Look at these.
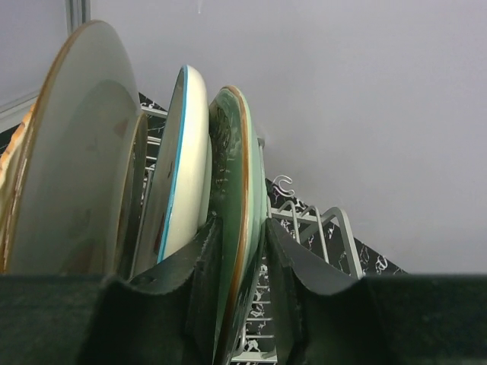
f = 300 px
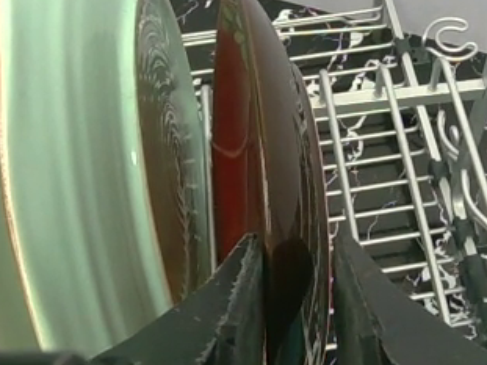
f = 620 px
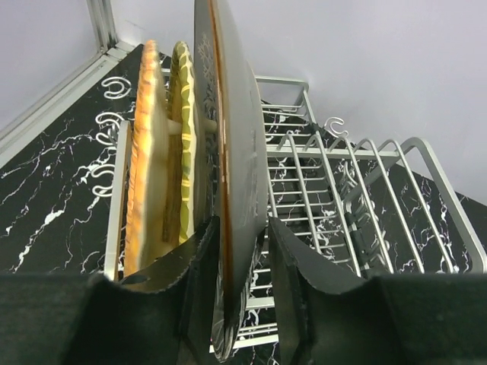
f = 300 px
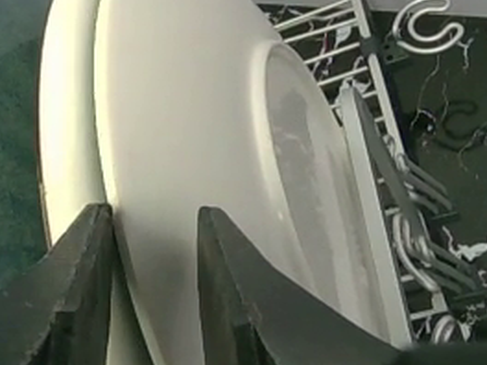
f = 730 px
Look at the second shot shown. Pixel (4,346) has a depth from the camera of 14 cm.
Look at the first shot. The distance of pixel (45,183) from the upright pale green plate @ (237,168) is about 7 cm.
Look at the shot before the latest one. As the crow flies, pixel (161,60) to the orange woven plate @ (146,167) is 60 cm.
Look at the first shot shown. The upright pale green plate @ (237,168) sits 13 cm from the camera.
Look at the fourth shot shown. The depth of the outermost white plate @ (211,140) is 18 cm.
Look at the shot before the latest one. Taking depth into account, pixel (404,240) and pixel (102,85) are 63 cm apart.
